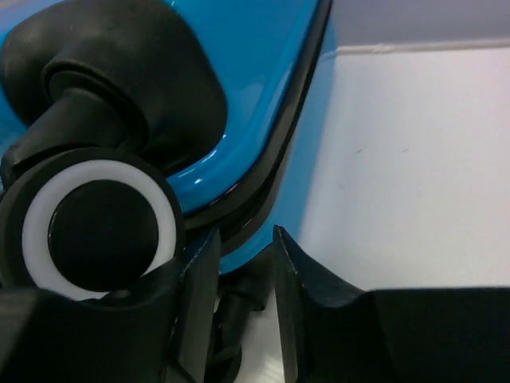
**left or right of the jaws: the white-ringed wheel @ (96, 227)
(1) right (2) left**
2

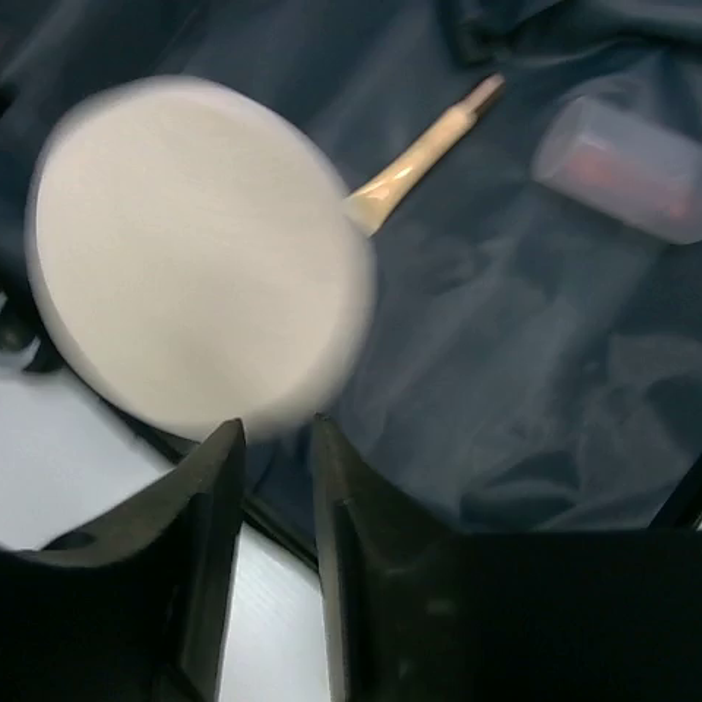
**left or right of the jaws: the cream tube @ (420, 154)
(1) left (2) right**
2

